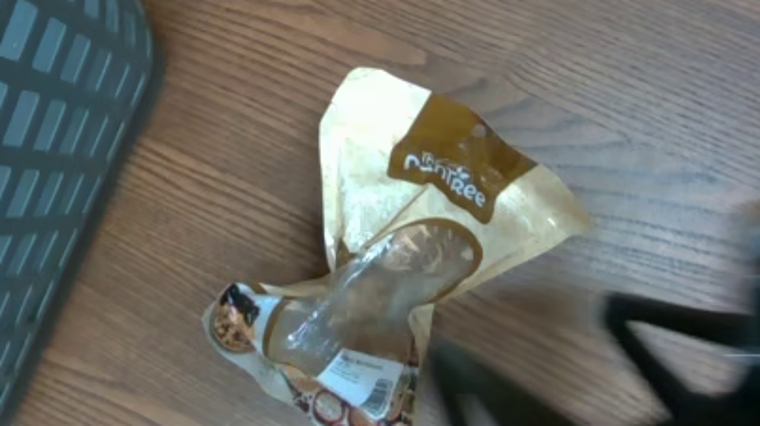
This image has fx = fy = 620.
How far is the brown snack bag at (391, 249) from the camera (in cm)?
34.4
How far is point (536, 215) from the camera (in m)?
0.338
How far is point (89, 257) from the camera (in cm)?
42.4
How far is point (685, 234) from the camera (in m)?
0.362
